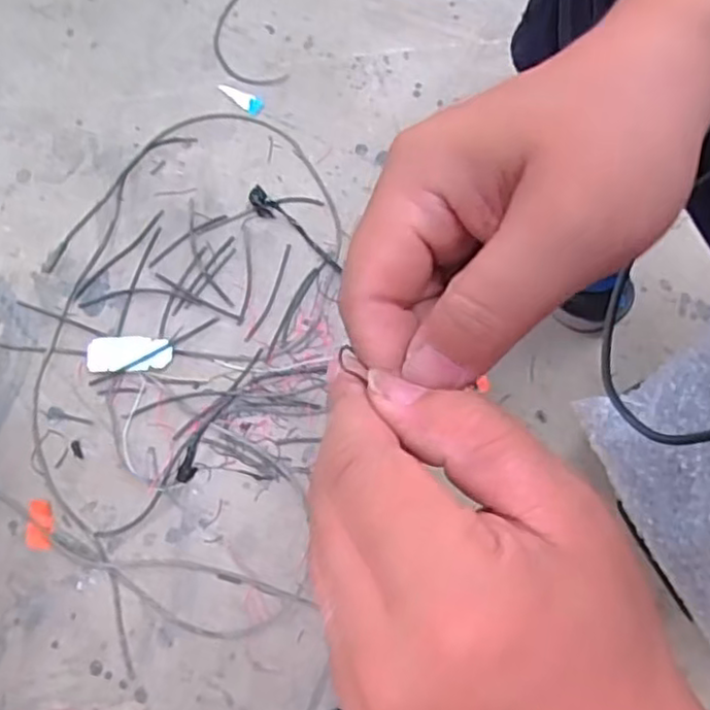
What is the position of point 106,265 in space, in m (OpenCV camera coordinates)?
(-0.281, -0.102, 0.809)

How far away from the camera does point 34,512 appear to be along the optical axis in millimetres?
763

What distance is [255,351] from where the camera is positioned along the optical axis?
781 mm

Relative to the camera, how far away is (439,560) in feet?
0.498

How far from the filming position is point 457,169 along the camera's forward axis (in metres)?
0.178

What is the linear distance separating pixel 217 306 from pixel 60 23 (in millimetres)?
416

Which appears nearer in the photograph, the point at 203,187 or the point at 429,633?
the point at 429,633

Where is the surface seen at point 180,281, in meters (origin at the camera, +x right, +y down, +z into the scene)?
(-0.194, -0.082, 0.794)

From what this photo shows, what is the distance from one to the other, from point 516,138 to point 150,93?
76.0cm

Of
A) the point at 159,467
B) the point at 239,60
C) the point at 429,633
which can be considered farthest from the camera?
the point at 239,60

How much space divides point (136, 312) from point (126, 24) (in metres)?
0.365

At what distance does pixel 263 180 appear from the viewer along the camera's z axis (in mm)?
811

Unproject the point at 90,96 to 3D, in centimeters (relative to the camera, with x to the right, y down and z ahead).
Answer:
(-31.5, -30.7, 83.9)

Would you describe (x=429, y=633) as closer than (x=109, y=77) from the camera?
Yes

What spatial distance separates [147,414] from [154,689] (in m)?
0.274

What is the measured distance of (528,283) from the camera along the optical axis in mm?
173

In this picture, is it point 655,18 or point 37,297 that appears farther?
point 37,297

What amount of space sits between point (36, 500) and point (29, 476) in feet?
0.087

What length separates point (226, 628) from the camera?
73.6 cm

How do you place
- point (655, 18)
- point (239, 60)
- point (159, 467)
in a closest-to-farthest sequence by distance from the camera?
point (655, 18) → point (159, 467) → point (239, 60)

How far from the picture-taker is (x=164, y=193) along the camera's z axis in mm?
815

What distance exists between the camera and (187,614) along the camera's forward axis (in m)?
0.740

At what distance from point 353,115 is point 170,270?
0.276 meters
